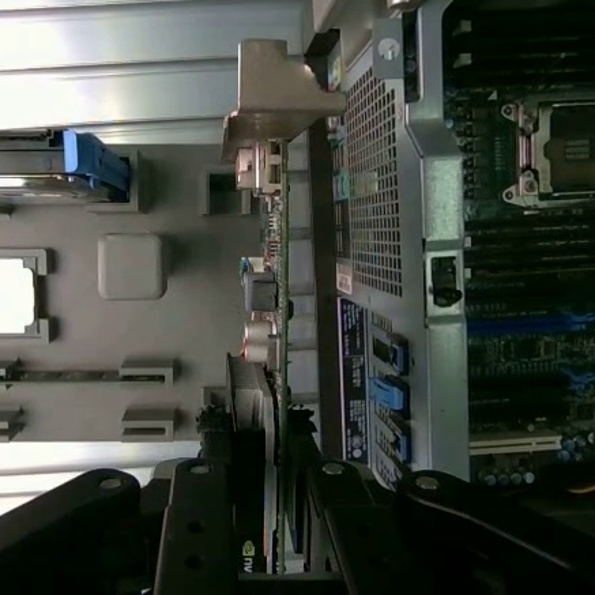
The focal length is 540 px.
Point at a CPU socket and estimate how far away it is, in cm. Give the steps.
Location: (579, 139)
Opposite edges: (575, 95), (576, 205)
Apparent span = √((576 - 575)² + (205 - 95)²) = 110 px
True span ≈ 7.3 cm
Depth = focal length × true span / apparent span = 540 × 7.3 / 110 = 35.8 cm
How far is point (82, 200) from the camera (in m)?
0.315
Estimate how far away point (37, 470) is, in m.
0.390
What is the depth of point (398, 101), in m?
0.228
